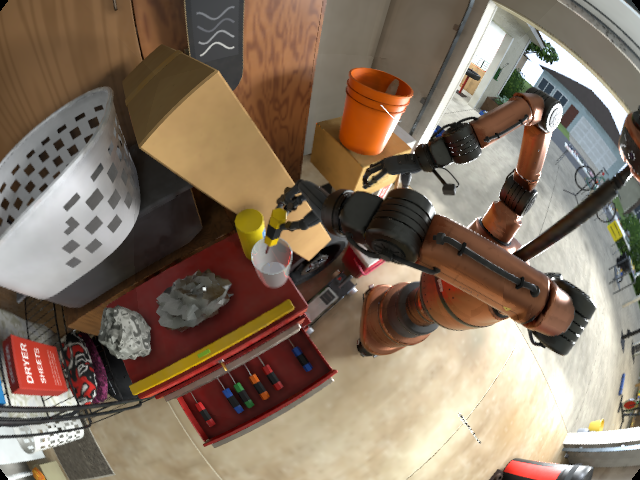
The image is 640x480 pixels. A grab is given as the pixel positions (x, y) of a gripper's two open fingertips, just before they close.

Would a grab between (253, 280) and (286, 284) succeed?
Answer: No

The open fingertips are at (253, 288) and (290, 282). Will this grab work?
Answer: No

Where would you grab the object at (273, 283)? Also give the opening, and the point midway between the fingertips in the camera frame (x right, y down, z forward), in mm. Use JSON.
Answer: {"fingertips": [[255, 278], [292, 273]], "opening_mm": 90, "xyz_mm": [-111, 87, 562]}

